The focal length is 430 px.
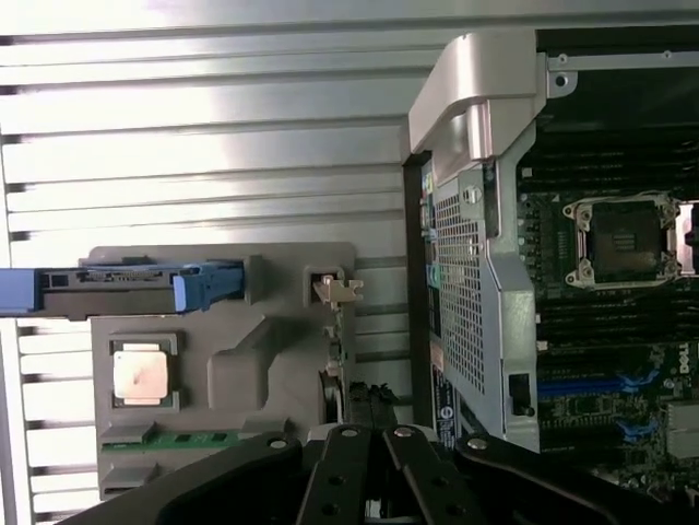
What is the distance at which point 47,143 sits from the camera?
352 mm

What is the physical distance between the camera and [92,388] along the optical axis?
359mm

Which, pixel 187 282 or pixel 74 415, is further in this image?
pixel 74 415

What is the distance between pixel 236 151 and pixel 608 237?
314 millimetres

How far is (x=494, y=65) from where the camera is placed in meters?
0.193

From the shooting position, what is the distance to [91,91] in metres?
0.350

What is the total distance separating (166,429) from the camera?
356mm

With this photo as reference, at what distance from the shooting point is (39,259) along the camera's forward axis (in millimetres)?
355

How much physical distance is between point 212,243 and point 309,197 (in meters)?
0.090

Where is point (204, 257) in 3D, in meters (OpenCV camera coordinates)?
(-0.118, -0.008, 0.353)

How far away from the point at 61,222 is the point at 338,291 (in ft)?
0.870

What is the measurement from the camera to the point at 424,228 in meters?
0.338

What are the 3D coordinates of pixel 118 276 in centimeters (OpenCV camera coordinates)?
(-11.0, 0.4, 20.5)

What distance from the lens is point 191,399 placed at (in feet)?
1.168

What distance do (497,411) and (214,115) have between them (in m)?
0.305

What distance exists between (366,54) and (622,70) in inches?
8.14

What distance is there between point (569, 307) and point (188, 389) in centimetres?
32.1

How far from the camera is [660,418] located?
1.172 ft

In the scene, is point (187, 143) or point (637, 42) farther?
point (187, 143)

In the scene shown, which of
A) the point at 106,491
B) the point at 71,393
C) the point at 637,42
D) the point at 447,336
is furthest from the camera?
the point at 71,393

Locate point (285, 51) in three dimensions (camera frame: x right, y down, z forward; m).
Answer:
(-0.052, -0.177, 0.350)

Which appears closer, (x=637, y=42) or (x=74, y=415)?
(x=637, y=42)

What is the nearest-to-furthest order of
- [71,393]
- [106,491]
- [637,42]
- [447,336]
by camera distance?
[637,42], [447,336], [106,491], [71,393]
